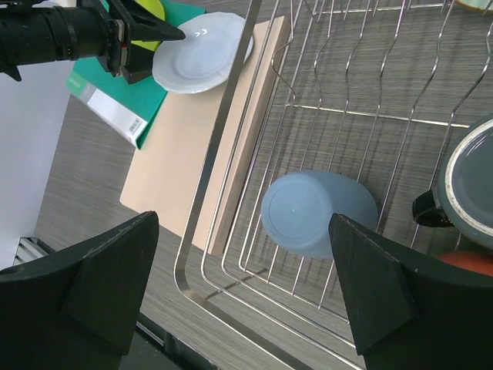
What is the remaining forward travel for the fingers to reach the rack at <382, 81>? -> 7.9 inches
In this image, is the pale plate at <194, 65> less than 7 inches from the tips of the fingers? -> nope
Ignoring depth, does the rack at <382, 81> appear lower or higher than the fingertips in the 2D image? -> higher
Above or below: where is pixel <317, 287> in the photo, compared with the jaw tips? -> below
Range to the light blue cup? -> 7.8 inches
